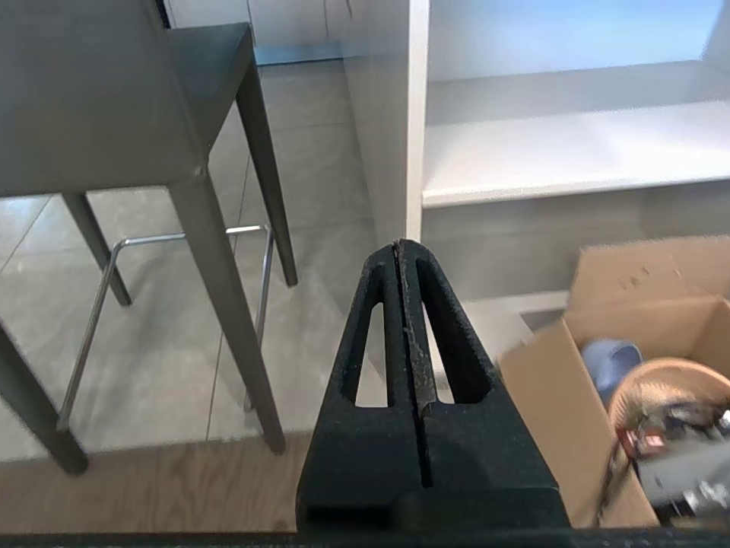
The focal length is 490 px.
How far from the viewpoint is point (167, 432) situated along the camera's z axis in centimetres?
85.3

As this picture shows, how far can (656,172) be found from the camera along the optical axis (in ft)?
1.897

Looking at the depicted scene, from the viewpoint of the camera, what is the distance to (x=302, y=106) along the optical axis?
5.854 ft

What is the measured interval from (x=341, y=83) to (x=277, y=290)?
1147 mm

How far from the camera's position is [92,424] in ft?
2.855

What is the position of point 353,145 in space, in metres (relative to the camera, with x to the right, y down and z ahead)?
(-0.037, -0.409, 1.563)

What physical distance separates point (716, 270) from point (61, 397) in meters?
1.124

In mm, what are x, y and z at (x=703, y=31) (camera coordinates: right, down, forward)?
(543, -389, 783)

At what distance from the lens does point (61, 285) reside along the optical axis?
1155 millimetres

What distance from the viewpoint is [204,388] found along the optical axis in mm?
917

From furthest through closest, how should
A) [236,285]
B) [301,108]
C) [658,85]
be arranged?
1. [301,108]
2. [658,85]
3. [236,285]

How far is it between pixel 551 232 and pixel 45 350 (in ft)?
3.566

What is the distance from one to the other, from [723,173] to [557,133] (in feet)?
0.651

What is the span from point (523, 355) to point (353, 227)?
0.638 metres

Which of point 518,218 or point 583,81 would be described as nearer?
point 583,81

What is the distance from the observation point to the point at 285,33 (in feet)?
6.663

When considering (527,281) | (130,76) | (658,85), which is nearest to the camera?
(130,76)

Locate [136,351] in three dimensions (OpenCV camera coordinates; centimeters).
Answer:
(-47.1, 15.9, 99.2)

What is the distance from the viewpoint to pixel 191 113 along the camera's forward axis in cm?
45.2

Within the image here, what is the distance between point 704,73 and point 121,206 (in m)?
1.394

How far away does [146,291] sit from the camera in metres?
1.122

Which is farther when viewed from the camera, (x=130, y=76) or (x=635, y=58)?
(x=635, y=58)

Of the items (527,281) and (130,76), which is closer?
(130,76)
